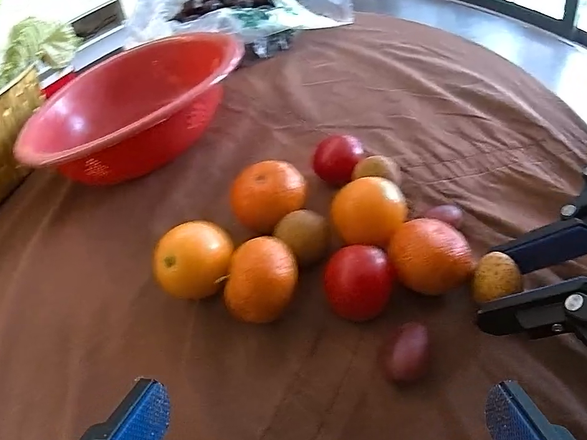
object width the small dark red fruit at x=357, y=278: 3cm
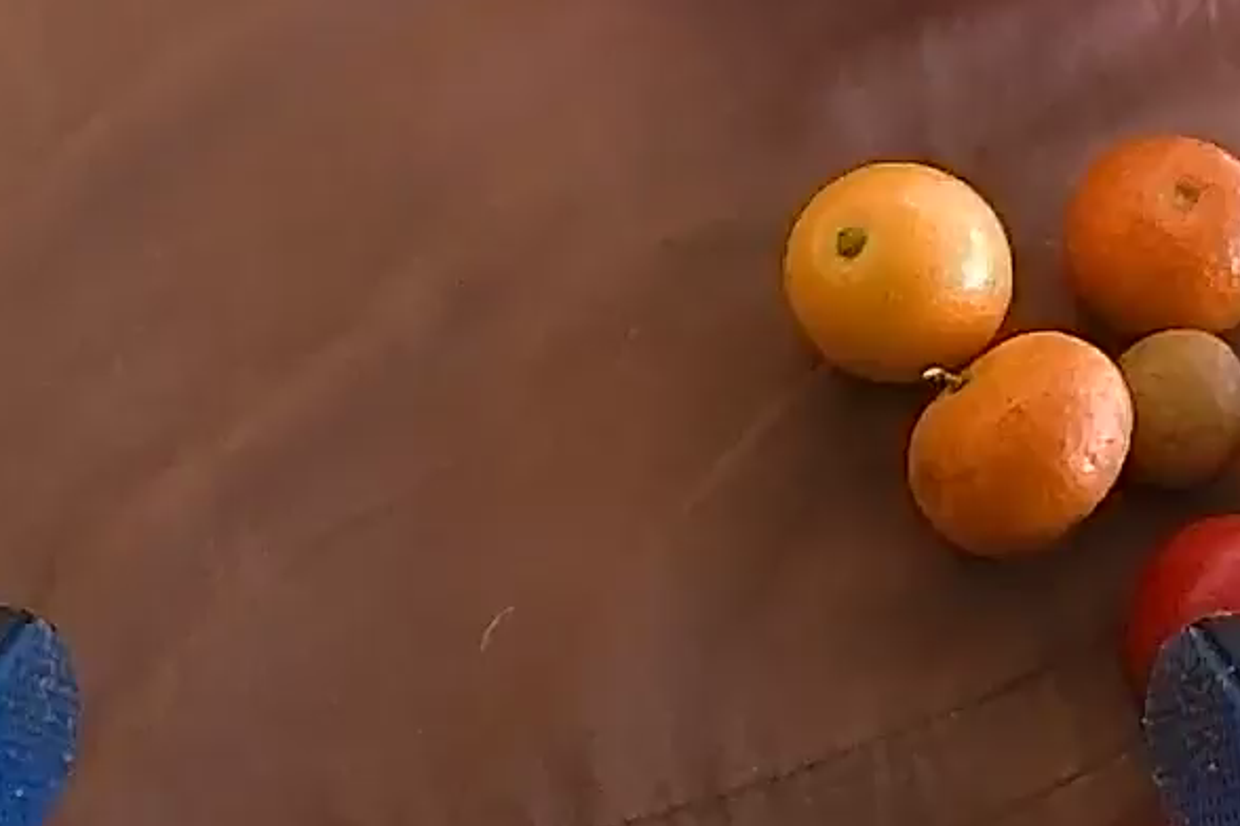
object width the yellow fruit at x=901, y=260: 4cm
